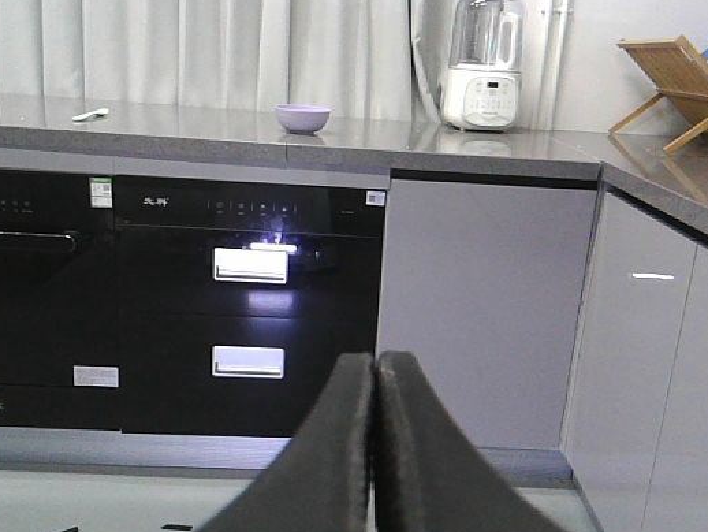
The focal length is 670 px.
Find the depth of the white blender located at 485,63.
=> Approx. 67 inches.
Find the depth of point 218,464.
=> Approx. 68 inches.
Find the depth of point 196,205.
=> Approx. 59 inches.
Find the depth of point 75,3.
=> Approx. 77 inches.
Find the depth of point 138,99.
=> Approx. 80 inches.
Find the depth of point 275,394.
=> Approx. 65 inches.
